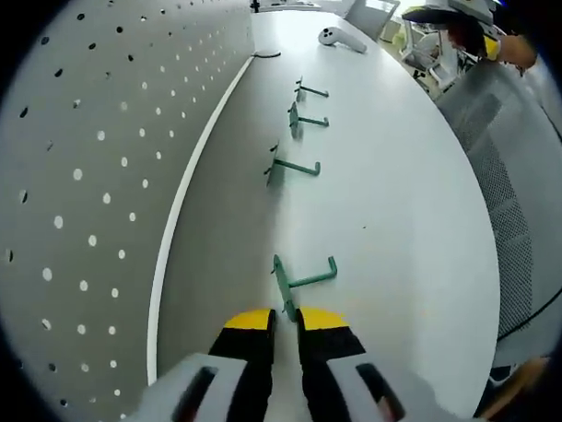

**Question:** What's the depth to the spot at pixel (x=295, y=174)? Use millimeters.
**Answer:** 169 millimetres.

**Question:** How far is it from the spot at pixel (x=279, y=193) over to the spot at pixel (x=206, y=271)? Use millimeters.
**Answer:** 86 millimetres.

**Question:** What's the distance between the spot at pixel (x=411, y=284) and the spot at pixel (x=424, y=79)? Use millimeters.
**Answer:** 2779 millimetres.

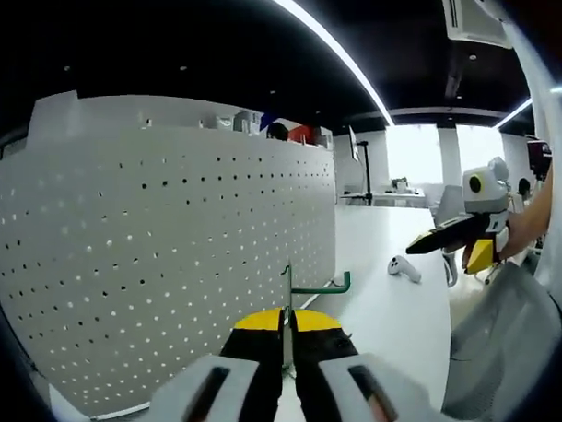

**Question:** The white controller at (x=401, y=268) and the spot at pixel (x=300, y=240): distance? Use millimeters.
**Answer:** 355 millimetres.

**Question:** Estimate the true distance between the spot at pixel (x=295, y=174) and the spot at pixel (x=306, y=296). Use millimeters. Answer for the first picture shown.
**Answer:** 101 millimetres.

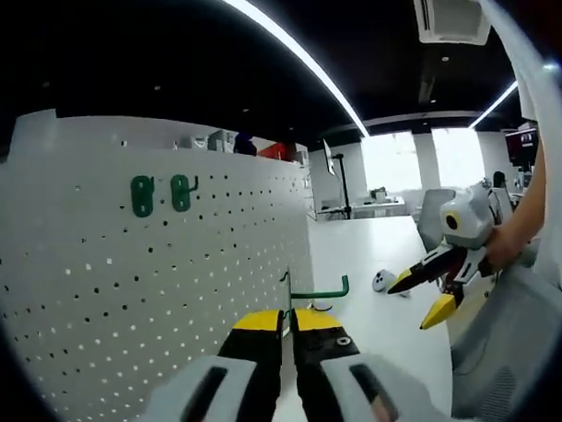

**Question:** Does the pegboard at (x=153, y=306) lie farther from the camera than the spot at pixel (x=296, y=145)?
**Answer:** No.

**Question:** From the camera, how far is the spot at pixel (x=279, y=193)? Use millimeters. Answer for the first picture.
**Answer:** 161 millimetres.

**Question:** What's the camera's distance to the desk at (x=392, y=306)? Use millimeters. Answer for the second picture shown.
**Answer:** 369 millimetres.

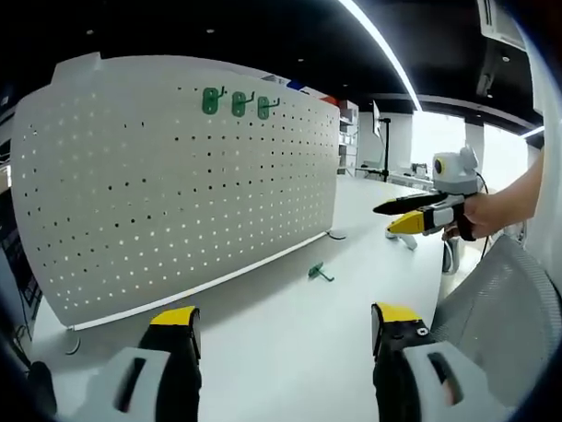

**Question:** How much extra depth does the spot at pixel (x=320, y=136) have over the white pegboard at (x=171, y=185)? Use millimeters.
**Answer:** 203 millimetres.

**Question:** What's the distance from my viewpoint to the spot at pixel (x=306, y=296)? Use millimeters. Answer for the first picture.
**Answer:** 124 millimetres.

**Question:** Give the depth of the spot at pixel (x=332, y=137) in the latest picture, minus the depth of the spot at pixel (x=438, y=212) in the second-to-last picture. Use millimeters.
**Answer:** -379 millimetres.

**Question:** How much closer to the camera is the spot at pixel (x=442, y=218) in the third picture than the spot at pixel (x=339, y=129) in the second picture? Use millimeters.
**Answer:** 4843 millimetres.

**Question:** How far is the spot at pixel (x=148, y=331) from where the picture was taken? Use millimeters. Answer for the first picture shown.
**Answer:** 104 millimetres.

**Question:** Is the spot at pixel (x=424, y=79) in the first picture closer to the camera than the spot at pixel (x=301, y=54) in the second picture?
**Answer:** Yes.

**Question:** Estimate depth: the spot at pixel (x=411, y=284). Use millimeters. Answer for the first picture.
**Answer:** 120 millimetres.

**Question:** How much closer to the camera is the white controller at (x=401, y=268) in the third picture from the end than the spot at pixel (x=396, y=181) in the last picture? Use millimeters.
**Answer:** 2645 millimetres.

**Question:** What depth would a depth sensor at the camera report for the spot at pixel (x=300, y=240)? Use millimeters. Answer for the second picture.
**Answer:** 402 millimetres.

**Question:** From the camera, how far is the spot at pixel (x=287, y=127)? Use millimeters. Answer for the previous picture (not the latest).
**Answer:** 4263 millimetres.

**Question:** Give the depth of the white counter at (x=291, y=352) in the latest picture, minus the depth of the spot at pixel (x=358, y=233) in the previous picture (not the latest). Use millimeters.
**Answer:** -1065 millimetres.

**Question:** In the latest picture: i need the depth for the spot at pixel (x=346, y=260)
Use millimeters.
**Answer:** 427 millimetres.

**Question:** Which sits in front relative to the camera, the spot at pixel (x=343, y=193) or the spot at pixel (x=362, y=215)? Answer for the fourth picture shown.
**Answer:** The spot at pixel (x=362, y=215).

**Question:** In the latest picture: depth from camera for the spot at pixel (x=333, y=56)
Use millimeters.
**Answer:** 2600 millimetres.

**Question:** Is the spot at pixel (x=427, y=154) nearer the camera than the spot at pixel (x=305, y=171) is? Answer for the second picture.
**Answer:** No.

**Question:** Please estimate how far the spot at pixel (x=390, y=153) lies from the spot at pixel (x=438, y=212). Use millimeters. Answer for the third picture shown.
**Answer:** 4776 millimetres.

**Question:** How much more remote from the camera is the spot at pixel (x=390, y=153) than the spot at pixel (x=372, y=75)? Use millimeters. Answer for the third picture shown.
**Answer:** 2244 millimetres.

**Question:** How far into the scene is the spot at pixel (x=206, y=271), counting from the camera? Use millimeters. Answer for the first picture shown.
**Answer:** 135 millimetres.

